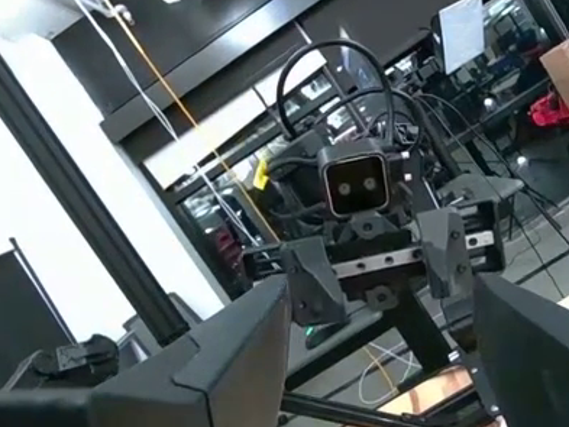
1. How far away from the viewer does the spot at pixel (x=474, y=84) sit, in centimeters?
around 337.8 centimeters
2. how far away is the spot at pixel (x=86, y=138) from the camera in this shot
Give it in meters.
around 3.591 meters
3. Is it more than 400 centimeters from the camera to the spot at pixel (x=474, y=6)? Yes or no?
no
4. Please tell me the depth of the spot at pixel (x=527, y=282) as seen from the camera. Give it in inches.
around 104.4 inches
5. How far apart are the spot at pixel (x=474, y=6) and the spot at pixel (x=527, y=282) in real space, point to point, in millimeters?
around 1792 millimeters
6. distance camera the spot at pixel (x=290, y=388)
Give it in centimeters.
around 110.4 centimeters
